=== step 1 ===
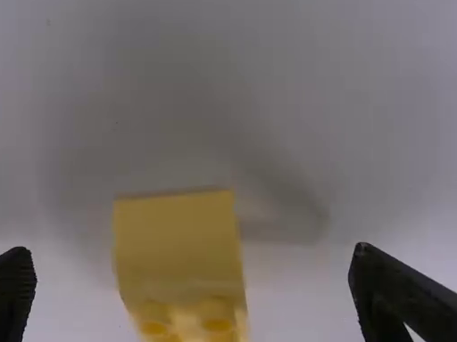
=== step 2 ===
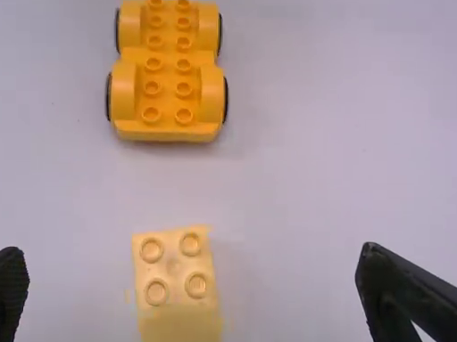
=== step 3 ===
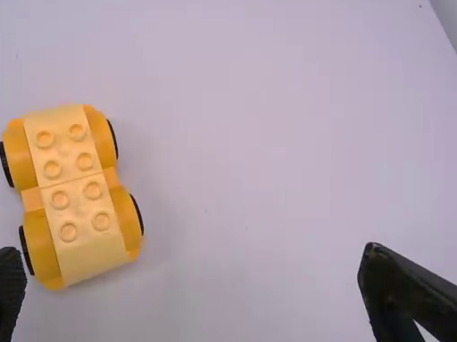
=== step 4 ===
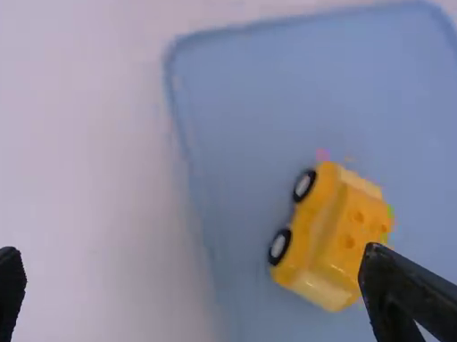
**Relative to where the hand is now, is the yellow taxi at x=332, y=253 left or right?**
right

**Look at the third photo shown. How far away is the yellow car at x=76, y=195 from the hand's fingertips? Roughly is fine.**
96 mm

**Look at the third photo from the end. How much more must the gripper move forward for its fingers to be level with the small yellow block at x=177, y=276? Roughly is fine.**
29 mm

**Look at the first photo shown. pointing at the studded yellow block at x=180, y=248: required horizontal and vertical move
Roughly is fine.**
3 mm to the left, then 10 mm up

